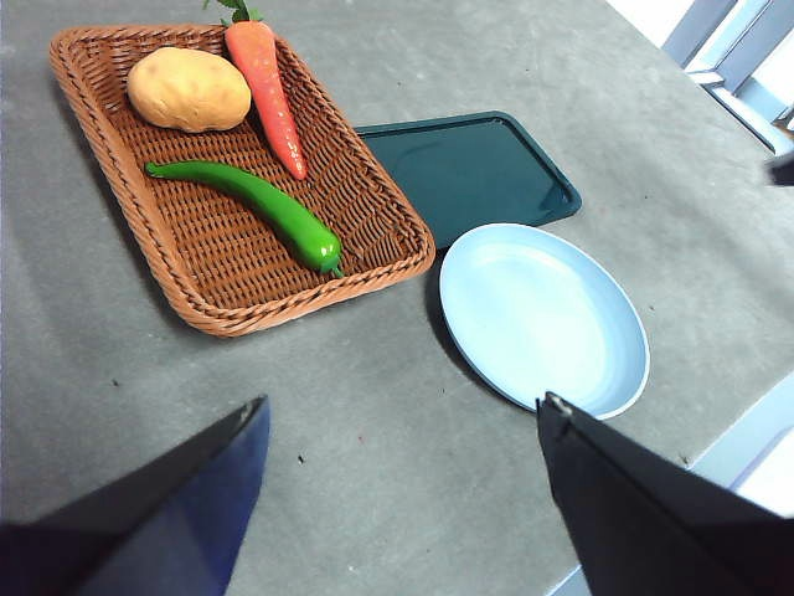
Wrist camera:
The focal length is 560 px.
Q: offset fingertips→the carrot seen at (249,37), gripper frame, all three axes
[A] 13 cm to the right, then 11 cm up, then 41 cm forward [B] 13 cm to the right, then 11 cm down, then 41 cm forward [C] 13 cm to the left, then 11 cm up, then 41 cm forward [D] 13 cm to the left, then 11 cm down, then 41 cm forward
A: C
Q: Need the left-right offset of the brown wicker basket seen at (221,267) wrt the fingertips.
[A] 13 cm to the left [B] 13 cm to the right
A: A
Q: Quick one: is the potato seen at (186,90) leftward of the tool tip?
[A] Yes [B] No
A: A
Q: How far in front of the tool tip does the potato seen at (186,90) sit along the gripper's axis, ignoring sideways offset?
[A] 12 cm [B] 24 cm [C] 17 cm [D] 35 cm
A: D
Q: What is the depth value of the brown wicker basket seen at (221,267)?
[A] 86 cm [B] 41 cm
A: B
